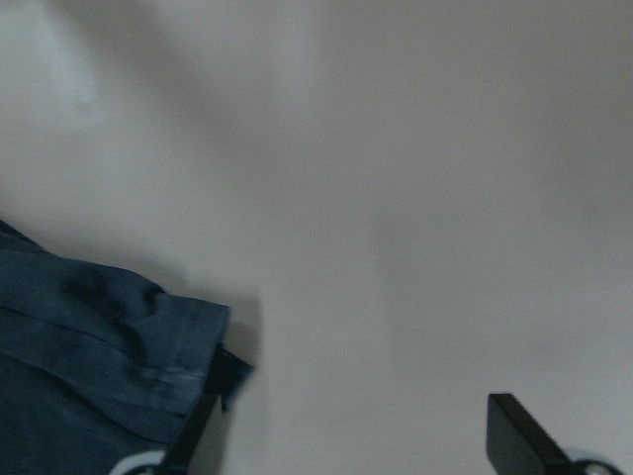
<question>I want to know how far the clothes at column 90, row 366 is from the camera. Measure in mm. Reply in plain English.</question>
<answer>It's roughly 263 millimetres from the lens.</answer>
<question>Looking at this photo, what's the depth of the surface at column 10, row 144 (mm)? Reply in plain English.</question>
<answer>It's roughly 314 millimetres from the lens.</answer>
<question>Which object, the surface at column 123, row 436 or the surface at column 29, row 34, has more distance to the camera? Reply in plain English.</question>
<answer>That's the surface at column 29, row 34.</answer>
<question>The surface at column 333, row 155 to the surface at column 10, row 144, how far (mm)? Reply in plain English.</question>
<answer>It comes to 223 millimetres.</answer>
<question>Is the gap between the camera and the surface at column 333, row 155 smaller than 100 millimetres? Reply YES or NO.</question>
<answer>NO</answer>
<question>So how far is the clothes at column 90, row 366 from the surface at column 29, row 34 (mm)? Reply in plain English.</question>
<answer>Approximately 244 millimetres.</answer>
